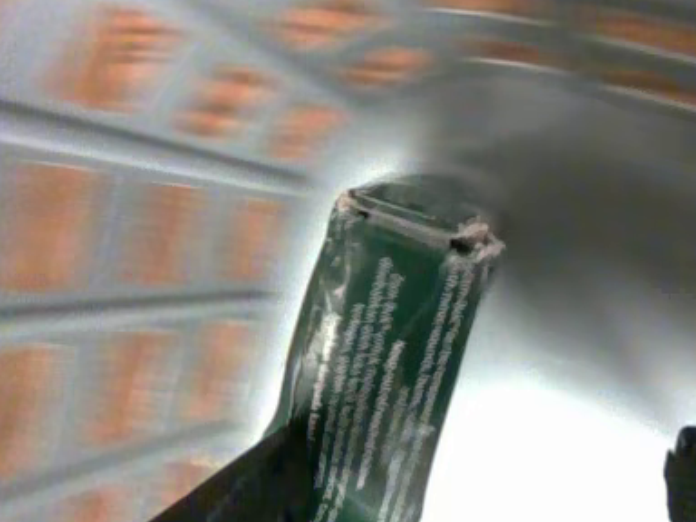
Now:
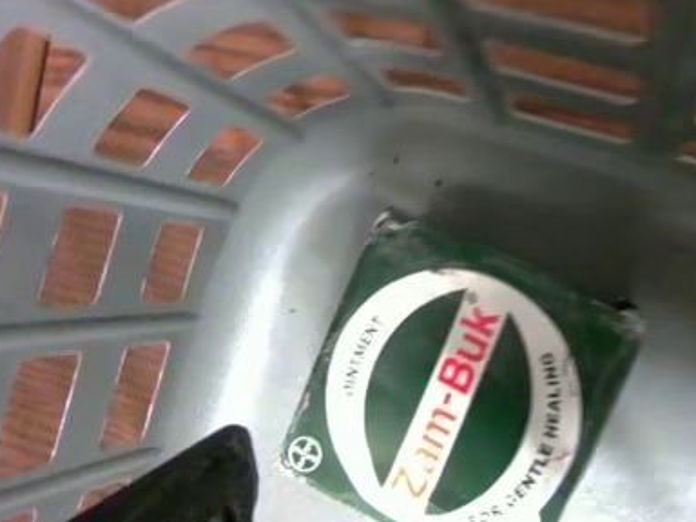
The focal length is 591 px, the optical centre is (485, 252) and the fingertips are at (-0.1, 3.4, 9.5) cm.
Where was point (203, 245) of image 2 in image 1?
[274, 222]
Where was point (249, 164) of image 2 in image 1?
[321, 137]
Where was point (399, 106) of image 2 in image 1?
[480, 74]
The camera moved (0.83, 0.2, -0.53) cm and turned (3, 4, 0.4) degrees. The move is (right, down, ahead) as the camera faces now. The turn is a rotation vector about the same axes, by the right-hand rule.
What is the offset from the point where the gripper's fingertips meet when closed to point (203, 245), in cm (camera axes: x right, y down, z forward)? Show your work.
Match in image 1: (274, 222)
Lens distortion: small
Corrected for the turn = (274, 222) rotated by (-3, -4, -0.4) degrees = (226, 254)
Shift in x = 226 - 203 = 23 px
Pixels from centre = 226 - 485 = -259 px
Depth = (focal length · move right - pixels from centre · move ahead) / shift = (591 · 0.83 - (-259) · (-0.53)) / 23 = (490.53 - 137.27) / 23 = 353.26 / 23 = 15.4 cm
Right of the camera = (x - centre x) · depth / focal length = (203 - 485) · 15.4 / 591 = -7.3 cm
Down from the camera = (y - centre y) · depth / focal length = (245 - 252) · 15.4 / 591 = -0.2 cm
Offset = (right, down, depth) - fingertips = (-7.3, -0.2, 15.4) - (-0.1, 3.4, 9.5) = (-7.2, -3.6, 5.9) cm
Would closing now pinch that exact spot? no
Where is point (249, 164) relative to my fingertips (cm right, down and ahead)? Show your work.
Match in image 1: (321, 137)
Lens distortion: small
Corrected for the turn = (321, 137) rotated by (-3, -4, -0.4) degrees = (277, 168)
Shift in x = 277 - 249 = 28 px
Pixels from centre = 277 - 485 = -208 px
Depth = (focal length · move right - pixels from centre · move ahead) / shift = (591 · 0.83 - (-208) · (-0.53)) / 28 = (490.53 - 110.24) / 28 = 380.29 / 28 = 13.6 cm
Right of the camera = (x - centre x) · depth / focal length = (249 - 485) · 13.6 / 591 = -5.4 cm
Down from the camera = (y - centre y) · depth / focal length = (164 - 252) · 13.6 / 591 = -2.0 cm
Offset = (right, down, depth) - fingertips = (-5.4, -2.0, 13.6) - (-0.1, 3.4, 9.5) = (-5.3, -5.4, 4.1) cm
Would closing now pinch that exact spot? no
